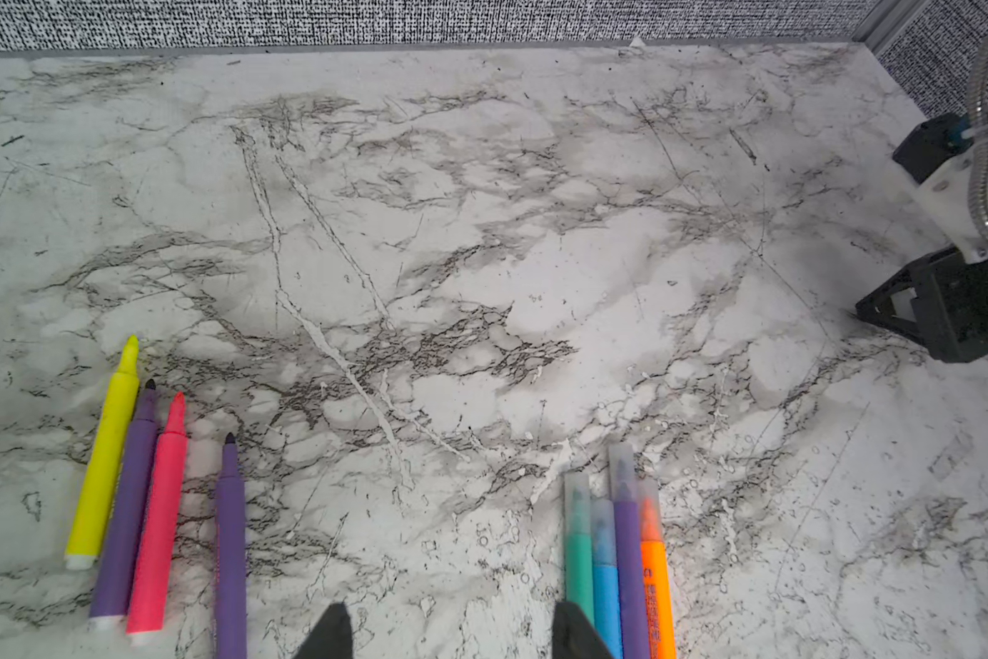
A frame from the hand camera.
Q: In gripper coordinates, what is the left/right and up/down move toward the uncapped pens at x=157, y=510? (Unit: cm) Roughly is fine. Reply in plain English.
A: In the gripper frame, pointing the fingers straight at the uncapped pens at x=157, y=510 calls for a shift of 15cm to the left and 9cm down.
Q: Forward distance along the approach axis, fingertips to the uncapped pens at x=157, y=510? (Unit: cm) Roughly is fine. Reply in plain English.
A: In the gripper's forward direction, the gap from the tips to the uncapped pens at x=157, y=510 measures 13cm.
